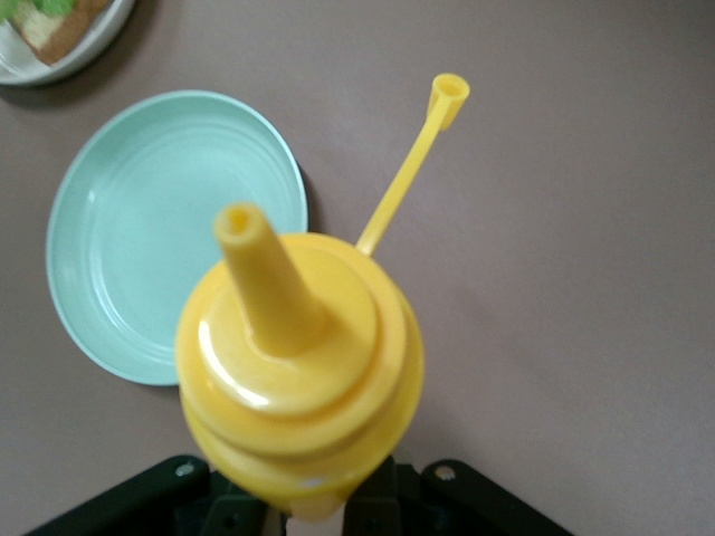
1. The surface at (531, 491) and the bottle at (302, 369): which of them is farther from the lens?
The surface at (531, 491) is the more distant one.
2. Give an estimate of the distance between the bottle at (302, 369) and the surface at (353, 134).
About 0.244 m apart.
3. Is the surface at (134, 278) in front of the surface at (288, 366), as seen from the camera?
no
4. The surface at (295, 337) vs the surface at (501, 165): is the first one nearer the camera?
yes
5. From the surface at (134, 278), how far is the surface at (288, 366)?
The distance is about 0.281 m.
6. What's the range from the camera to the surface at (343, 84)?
Close to 0.301 m.
